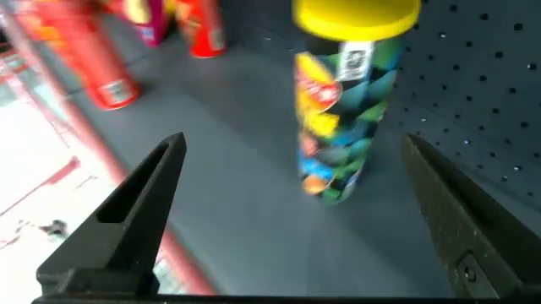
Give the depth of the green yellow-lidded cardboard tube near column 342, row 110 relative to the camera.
About 19.6 cm from the camera.
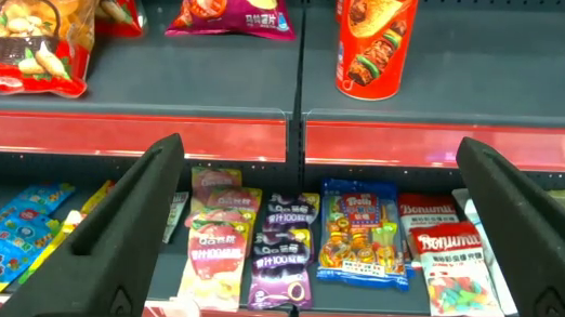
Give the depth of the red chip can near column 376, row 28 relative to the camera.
About 29.9 cm from the camera.
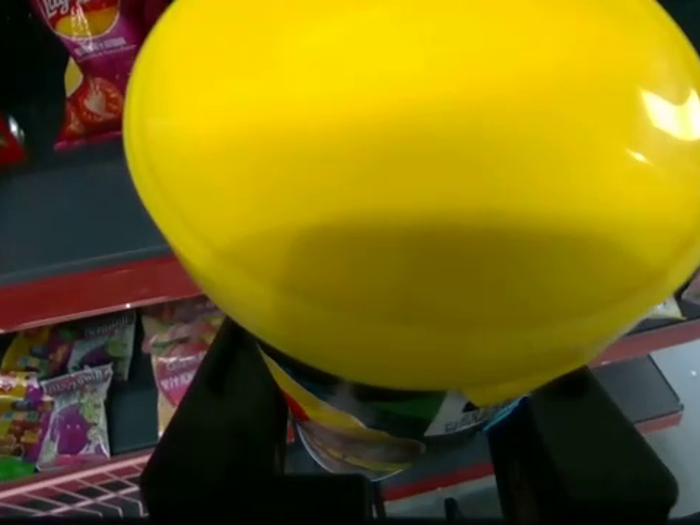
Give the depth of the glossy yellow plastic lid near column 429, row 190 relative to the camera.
About 5.1 cm from the camera.
